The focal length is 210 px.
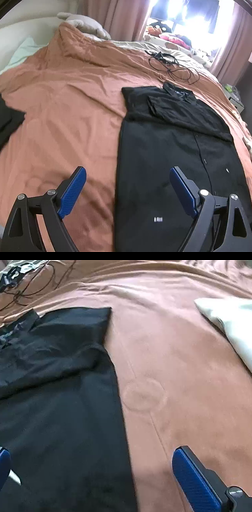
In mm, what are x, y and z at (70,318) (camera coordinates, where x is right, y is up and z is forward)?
(-111, 139, 399)

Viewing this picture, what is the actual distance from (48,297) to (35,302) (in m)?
0.05

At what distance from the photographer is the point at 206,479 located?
82mm

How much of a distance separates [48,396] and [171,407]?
0.563 ft

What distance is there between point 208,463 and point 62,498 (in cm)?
15.7

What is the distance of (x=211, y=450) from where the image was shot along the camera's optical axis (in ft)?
0.65

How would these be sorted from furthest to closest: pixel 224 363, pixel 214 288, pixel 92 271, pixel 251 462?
pixel 92 271 > pixel 214 288 > pixel 224 363 > pixel 251 462

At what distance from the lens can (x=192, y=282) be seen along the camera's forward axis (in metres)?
0.41

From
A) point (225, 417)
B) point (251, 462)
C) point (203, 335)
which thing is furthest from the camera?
point (203, 335)

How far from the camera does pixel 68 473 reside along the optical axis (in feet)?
0.67

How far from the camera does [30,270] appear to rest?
2.103ft

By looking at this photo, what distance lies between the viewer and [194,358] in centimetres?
28.2

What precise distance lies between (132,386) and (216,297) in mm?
259

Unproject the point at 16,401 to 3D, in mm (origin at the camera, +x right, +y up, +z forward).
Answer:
(-176, -25, 300)

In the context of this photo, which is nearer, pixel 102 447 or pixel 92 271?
pixel 102 447

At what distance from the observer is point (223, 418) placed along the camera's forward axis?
0.22 metres

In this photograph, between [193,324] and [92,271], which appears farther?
[92,271]

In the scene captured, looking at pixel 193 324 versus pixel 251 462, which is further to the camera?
pixel 193 324

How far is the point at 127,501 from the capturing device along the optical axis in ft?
0.59

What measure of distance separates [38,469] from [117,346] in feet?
0.74

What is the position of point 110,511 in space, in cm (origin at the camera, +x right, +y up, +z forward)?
(-1.1, -12.1, 17.4)

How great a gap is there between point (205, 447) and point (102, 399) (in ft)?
0.46

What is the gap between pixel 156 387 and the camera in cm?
27.0
